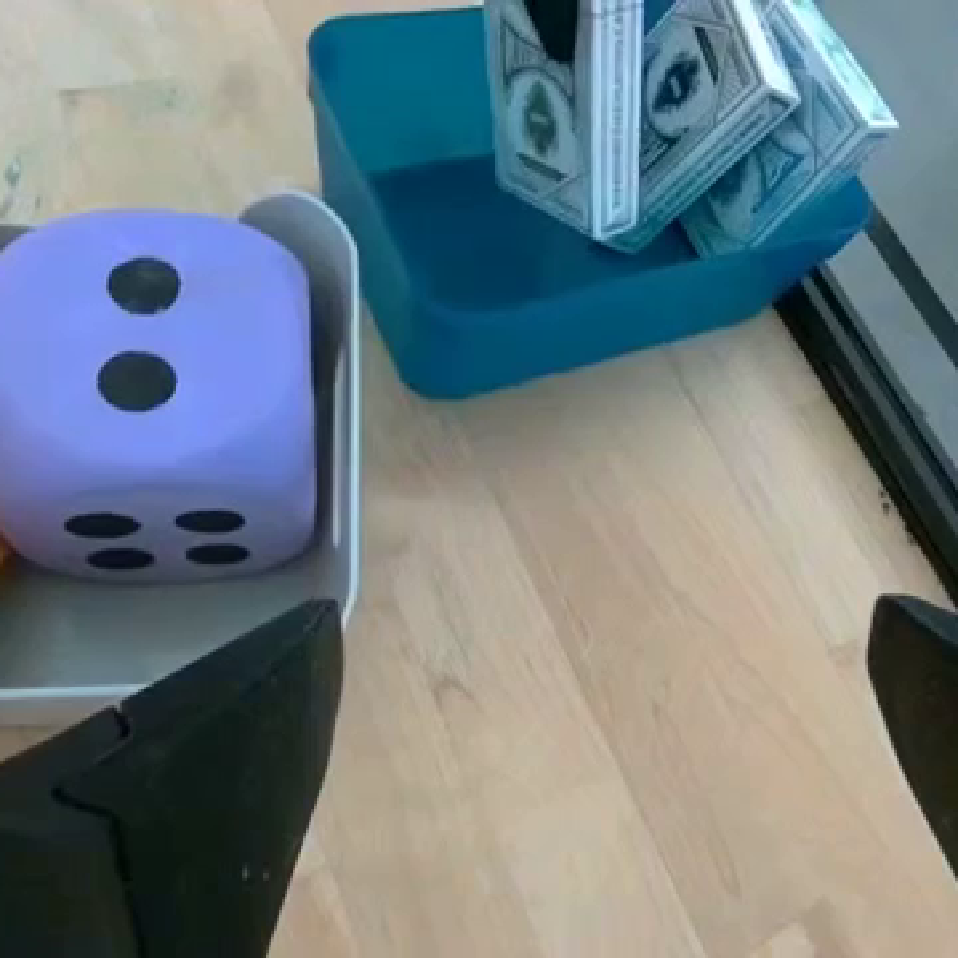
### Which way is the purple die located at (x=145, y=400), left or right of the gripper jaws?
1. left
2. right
1

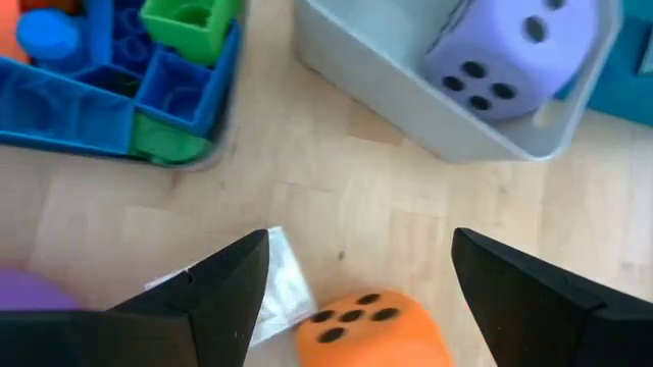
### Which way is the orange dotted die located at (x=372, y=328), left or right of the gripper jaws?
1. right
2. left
1

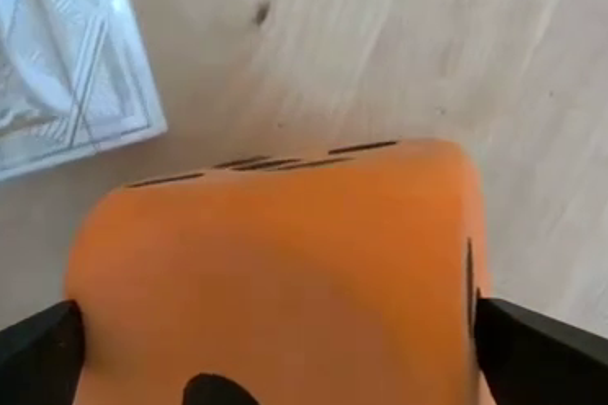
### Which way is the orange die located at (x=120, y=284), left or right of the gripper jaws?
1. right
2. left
2

